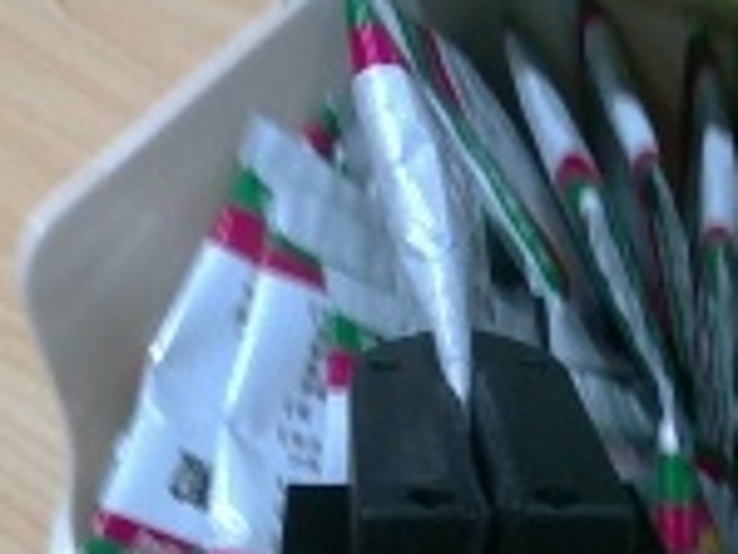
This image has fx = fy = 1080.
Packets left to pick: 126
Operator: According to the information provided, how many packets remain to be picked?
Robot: There are 126 packets left to pick.
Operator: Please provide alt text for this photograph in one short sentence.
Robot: A black gripper holds a white packet with green and magenta bands above a bin of similar packets.
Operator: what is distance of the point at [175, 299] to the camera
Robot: about 0.17 m
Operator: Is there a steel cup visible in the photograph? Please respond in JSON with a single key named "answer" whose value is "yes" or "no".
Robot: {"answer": "no"}
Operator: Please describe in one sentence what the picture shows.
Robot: The picture shows a black two-fingered gripper grasping one of several white packets with green and magenta bands in a pale container, which rests on a light wood-grain surface.
